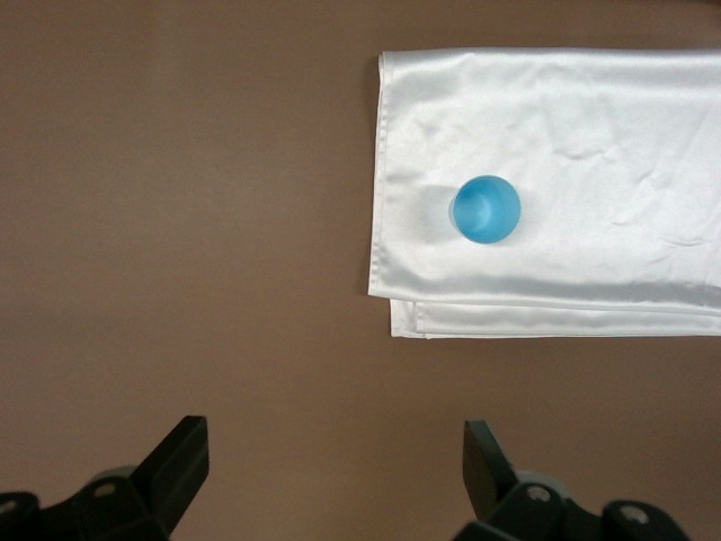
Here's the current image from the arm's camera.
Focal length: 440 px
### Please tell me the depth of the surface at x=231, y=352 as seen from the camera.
I'd estimate 23.1in.

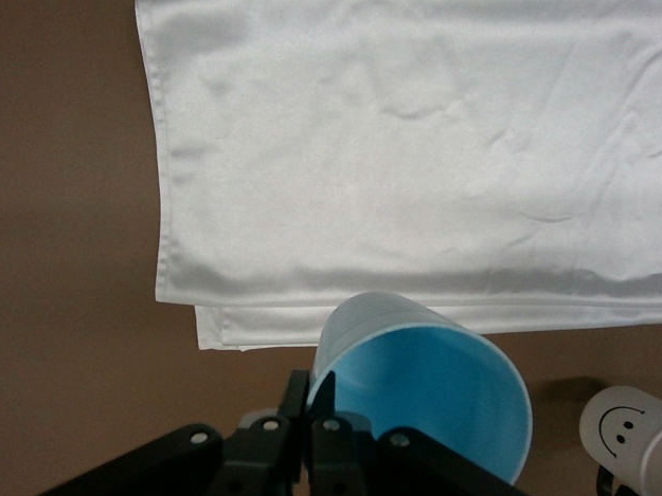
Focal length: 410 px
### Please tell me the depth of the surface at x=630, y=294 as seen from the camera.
I'd estimate 16.9in.

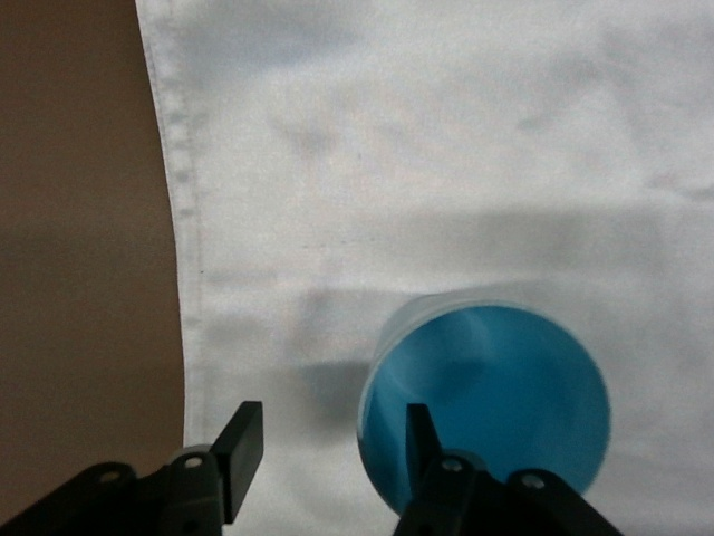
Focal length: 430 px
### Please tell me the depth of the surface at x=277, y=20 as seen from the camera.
I'd estimate 7.3in.

